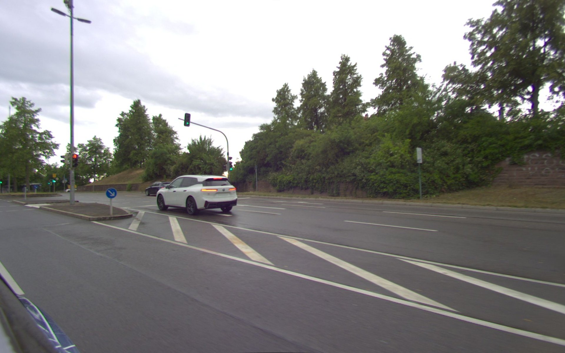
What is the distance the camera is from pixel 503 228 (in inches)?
329

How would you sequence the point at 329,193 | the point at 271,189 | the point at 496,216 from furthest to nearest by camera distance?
the point at 271,189 → the point at 329,193 → the point at 496,216

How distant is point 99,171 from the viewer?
74.6 metres

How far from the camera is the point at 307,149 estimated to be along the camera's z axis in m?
24.5

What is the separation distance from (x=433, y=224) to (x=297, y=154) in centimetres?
1685

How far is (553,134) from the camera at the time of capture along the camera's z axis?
47.6 ft

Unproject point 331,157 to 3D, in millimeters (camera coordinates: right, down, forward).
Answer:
(3803, -1264, 20942)

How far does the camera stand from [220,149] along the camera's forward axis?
4115cm

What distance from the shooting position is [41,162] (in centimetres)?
3777

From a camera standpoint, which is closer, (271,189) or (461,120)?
(461,120)

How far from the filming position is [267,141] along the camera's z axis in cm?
3082

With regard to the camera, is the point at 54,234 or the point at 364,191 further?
the point at 364,191

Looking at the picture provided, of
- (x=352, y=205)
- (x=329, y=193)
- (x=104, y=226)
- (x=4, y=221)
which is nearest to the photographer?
(x=104, y=226)

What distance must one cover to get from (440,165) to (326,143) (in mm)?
7545

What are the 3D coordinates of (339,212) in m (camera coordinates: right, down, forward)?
(2.65, 1.56, 12.73)

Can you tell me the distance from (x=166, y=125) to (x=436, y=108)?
192ft

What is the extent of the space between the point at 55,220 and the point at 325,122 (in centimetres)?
3494

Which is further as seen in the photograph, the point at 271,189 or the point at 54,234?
the point at 271,189

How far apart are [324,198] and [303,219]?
873cm

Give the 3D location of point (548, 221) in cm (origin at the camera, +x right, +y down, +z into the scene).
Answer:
(881, 145, 955)

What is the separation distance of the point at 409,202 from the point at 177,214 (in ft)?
37.8

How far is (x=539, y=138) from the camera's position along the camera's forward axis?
14.9 metres

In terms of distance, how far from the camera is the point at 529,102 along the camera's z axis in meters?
16.2
